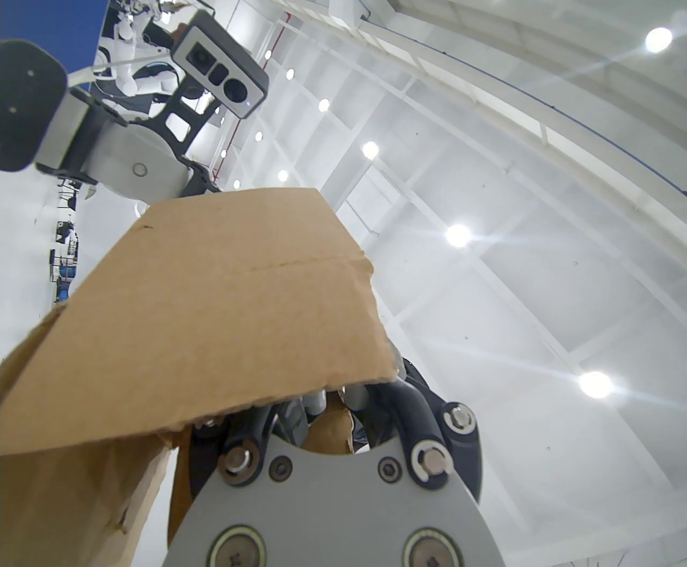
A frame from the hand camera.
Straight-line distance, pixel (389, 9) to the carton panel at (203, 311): 8.6 meters.
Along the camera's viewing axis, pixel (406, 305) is 6.0 meters out.
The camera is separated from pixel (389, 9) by 5.5 meters.
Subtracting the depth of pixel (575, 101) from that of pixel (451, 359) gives 1.8 meters.
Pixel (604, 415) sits 3.7 meters from the camera.
